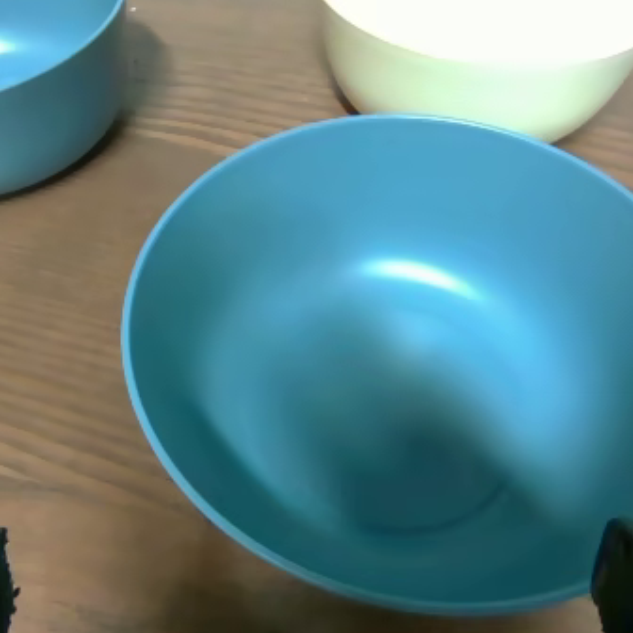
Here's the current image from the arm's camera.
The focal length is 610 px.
Scanning the photo from its right edge to its left, does the centre come after or before the blue bowl at column 430, row 362?
after
Taking x to grow rightward, would the offset dx = x_centre - x_object for the white bowl at column 519, row 63 be negative or positive?
negative
